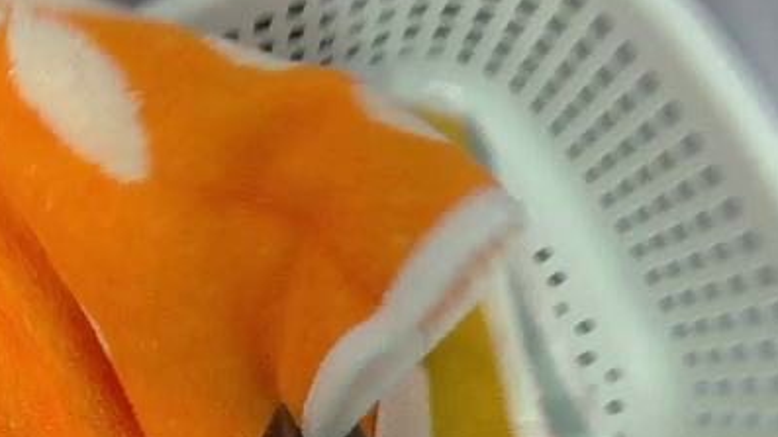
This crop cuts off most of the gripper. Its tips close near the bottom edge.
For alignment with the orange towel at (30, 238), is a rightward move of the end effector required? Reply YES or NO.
NO.

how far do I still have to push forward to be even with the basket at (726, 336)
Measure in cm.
Around 8.3 centimetres.

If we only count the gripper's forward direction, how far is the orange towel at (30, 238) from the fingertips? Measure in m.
Around 0.049 metres.

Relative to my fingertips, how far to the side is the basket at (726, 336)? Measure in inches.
Right: 5.4 inches.

